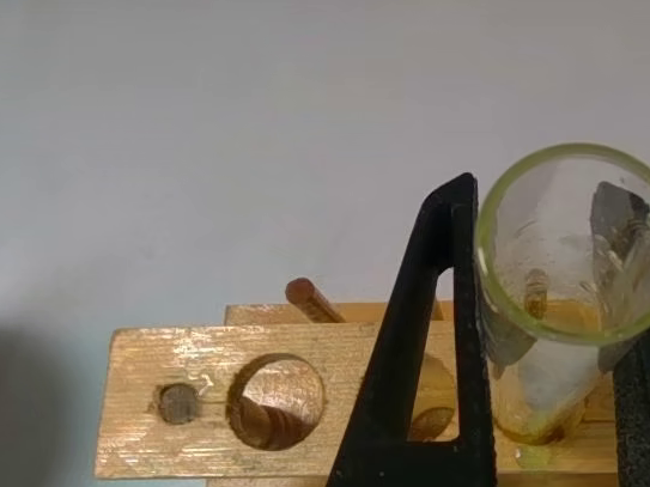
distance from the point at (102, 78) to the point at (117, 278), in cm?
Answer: roughly 9.5 centimeters
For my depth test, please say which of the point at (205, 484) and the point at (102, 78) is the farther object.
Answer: the point at (102, 78)
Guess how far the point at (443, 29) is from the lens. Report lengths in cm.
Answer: roughly 32.3 centimeters
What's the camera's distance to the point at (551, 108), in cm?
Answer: roughly 29.6 centimeters
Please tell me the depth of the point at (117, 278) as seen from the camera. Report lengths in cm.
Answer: roughly 31.4 centimeters
